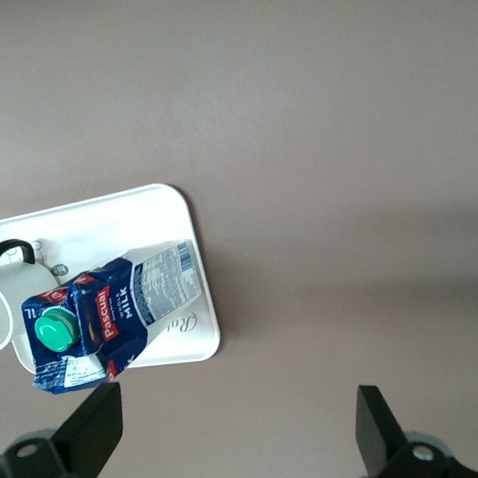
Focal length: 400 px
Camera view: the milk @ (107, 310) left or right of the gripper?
left
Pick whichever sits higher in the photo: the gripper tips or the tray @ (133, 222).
the tray @ (133, 222)
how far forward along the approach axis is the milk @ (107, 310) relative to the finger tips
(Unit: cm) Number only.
17.0
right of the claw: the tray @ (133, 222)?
nope
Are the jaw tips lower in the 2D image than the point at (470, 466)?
nope
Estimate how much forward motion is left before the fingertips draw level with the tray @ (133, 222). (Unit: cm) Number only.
32.4
